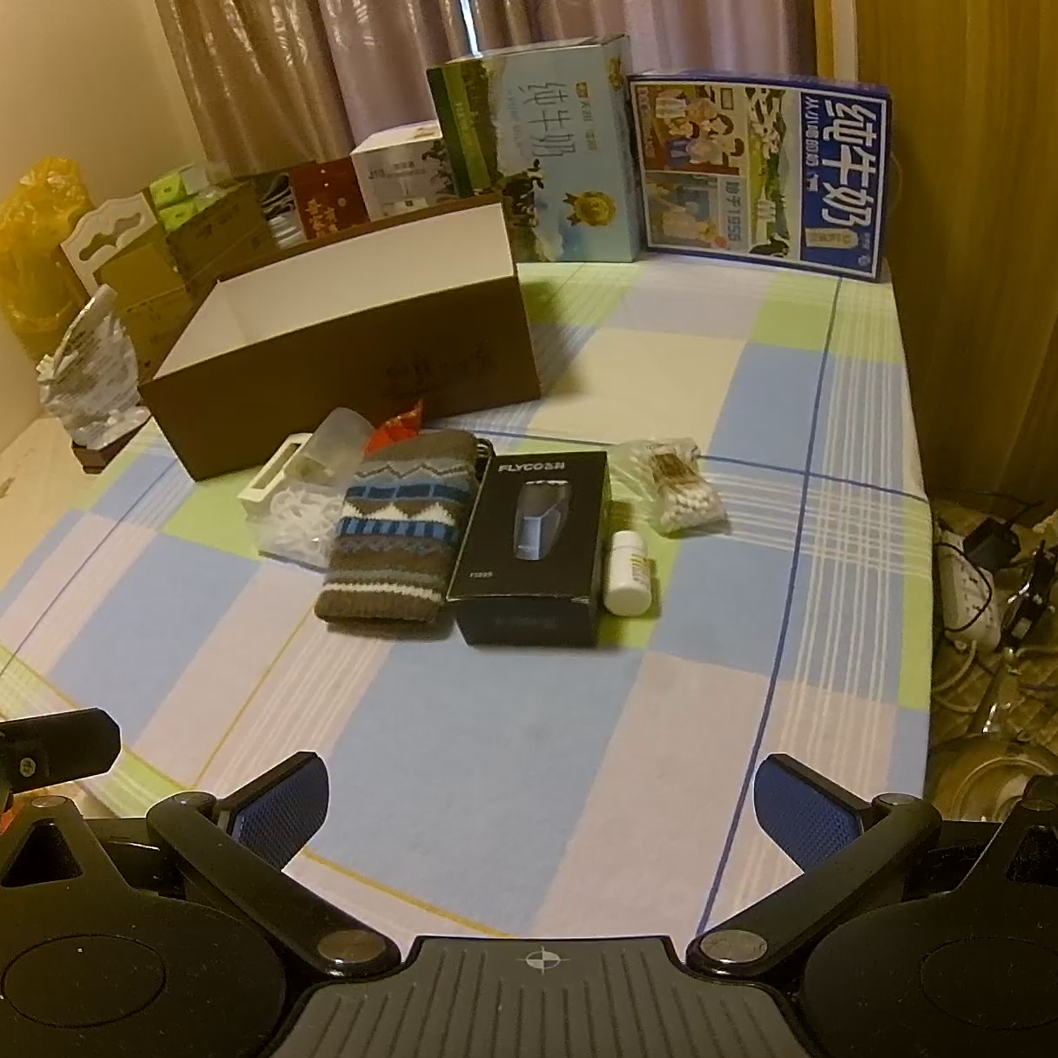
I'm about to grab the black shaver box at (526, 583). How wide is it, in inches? ~3.2 inches
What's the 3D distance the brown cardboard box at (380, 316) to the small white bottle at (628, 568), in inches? ~10.8 inches
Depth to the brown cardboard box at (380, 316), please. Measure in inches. ~17.8 inches
